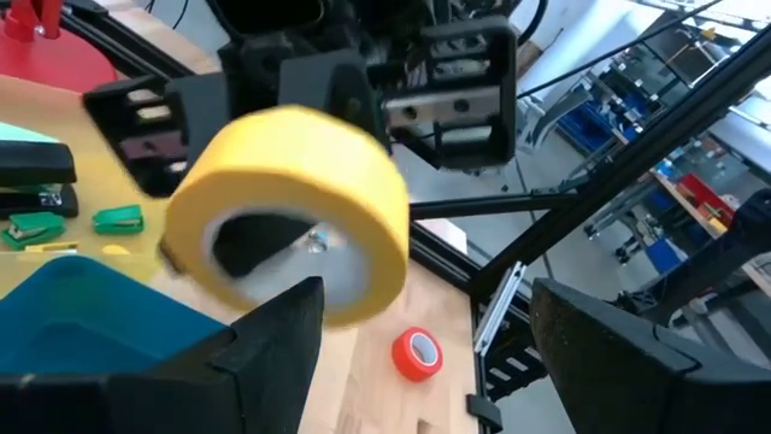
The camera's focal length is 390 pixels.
Question: Is the left half of the image free of the black stapler?
Answer: no

Question: Where would you grab the black stapler, its left or right side, to pull it in toward the middle of the image?
Answer: right

Question: Want the blue tray located at (87,323) farther from the image centre? Push it from which side, left or right?
Answer: right

